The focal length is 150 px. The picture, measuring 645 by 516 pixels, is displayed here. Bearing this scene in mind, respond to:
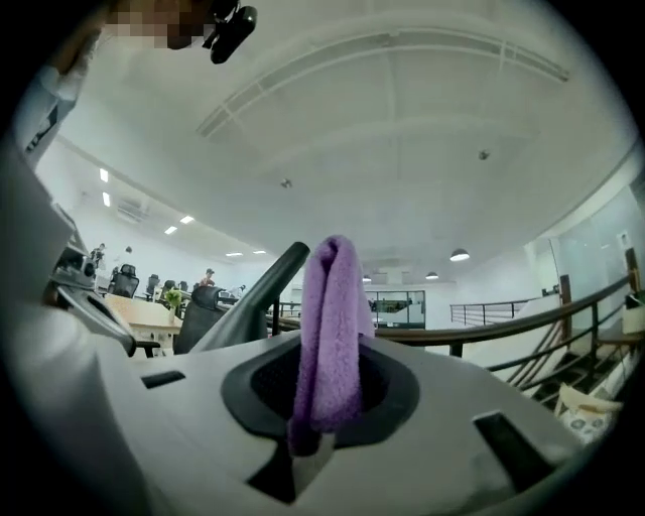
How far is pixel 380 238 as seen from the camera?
4.573 metres

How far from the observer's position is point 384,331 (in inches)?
27.88

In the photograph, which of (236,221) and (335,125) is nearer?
(335,125)

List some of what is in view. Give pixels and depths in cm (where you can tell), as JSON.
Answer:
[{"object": "cloth", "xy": [333, 323]}, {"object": "lamp", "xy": [258, 297], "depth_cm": 22.5}]

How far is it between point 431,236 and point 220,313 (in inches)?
206.26

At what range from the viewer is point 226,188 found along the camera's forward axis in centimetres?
214.2

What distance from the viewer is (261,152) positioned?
7.112 ft

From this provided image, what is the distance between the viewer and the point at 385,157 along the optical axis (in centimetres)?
226.8

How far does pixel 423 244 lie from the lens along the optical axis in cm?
456.0

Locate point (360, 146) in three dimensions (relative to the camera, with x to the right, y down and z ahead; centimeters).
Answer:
(57.8, -176.7, 212.5)

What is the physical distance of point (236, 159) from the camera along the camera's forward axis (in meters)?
2.091

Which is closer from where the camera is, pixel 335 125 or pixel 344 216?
pixel 335 125

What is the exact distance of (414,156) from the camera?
2.130 meters

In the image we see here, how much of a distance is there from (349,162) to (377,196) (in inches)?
41.50

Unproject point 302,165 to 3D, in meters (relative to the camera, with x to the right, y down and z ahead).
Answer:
(-0.389, -1.603, 2.472)

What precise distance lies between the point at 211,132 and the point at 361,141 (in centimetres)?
240.9

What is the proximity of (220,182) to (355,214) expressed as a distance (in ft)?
9.750

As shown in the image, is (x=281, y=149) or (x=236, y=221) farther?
(x=236, y=221)
